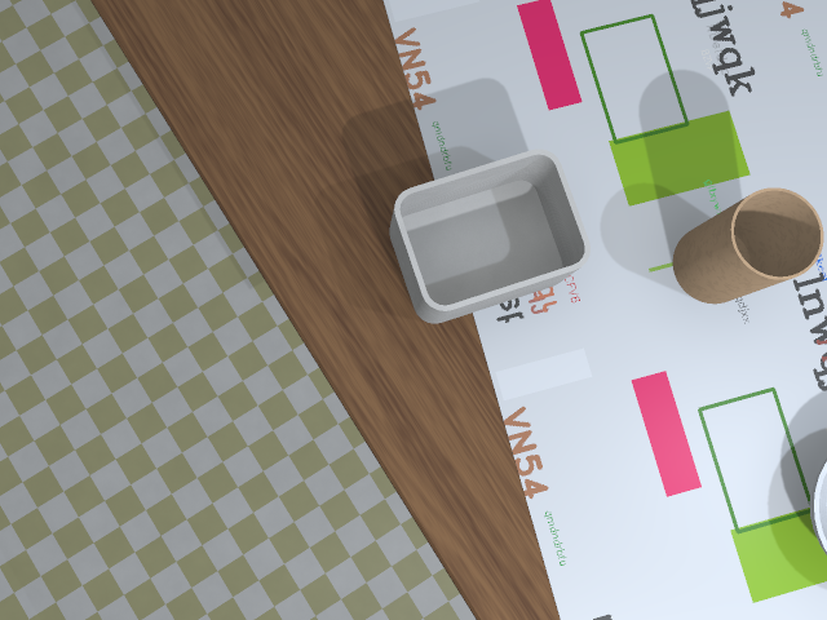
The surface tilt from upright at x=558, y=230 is 0 degrees.
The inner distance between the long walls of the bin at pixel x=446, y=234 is 6.7 cm.
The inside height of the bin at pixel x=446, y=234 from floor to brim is 5.4 cm.
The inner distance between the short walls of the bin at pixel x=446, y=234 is 9.4 cm.
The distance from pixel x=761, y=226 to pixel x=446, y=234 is 18.9 cm.
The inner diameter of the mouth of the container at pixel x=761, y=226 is 4.8 cm.
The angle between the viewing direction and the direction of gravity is 9 degrees.
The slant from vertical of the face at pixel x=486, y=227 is 90 degrees.
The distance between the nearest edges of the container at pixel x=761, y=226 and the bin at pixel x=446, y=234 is 6.8 cm.
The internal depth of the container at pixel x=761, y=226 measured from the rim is 8.6 cm.
